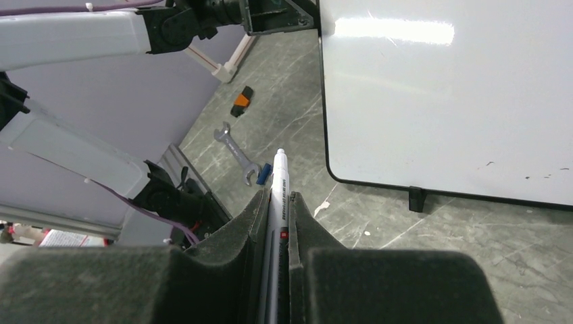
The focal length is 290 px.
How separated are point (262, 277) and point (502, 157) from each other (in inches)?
11.04

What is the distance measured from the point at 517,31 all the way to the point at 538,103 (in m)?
0.066

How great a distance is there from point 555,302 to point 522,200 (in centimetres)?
9.0

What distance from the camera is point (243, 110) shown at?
675mm

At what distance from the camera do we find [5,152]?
0.622 metres

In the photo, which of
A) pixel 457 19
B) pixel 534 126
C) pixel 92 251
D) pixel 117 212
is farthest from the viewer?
pixel 117 212

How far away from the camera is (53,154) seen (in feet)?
1.347

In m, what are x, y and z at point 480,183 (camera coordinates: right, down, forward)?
(0.190, 0.023, 0.293)

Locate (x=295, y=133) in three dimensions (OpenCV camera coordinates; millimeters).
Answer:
(7, -50, 539)

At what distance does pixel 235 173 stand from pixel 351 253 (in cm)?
58.2

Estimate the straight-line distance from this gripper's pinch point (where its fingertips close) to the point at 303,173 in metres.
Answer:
0.342

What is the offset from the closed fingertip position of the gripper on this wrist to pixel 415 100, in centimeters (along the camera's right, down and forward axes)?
(14.3, -8.5, 17.4)

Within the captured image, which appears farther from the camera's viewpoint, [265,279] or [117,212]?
[117,212]

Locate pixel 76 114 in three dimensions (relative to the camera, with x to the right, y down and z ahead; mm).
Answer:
(-495, -106, 667)

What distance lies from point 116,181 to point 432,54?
487mm

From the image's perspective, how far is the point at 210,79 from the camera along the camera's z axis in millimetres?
814

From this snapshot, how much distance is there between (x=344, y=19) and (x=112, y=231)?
80.9 centimetres

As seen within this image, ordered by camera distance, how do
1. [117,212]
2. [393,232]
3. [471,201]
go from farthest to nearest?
[117,212] > [393,232] > [471,201]

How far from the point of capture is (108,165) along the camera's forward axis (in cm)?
45.8

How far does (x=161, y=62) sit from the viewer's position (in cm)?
72.3

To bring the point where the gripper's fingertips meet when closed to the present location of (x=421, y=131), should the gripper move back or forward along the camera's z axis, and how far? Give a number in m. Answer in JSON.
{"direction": "forward", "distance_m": 0.176}

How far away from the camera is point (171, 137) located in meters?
0.823

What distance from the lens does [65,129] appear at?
409 mm

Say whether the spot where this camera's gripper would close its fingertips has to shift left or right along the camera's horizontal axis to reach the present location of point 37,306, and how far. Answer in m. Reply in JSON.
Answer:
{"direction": "left", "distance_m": 0.021}

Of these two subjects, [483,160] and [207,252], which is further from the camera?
[483,160]

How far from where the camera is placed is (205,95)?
82.4cm

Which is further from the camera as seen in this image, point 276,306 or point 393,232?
point 393,232
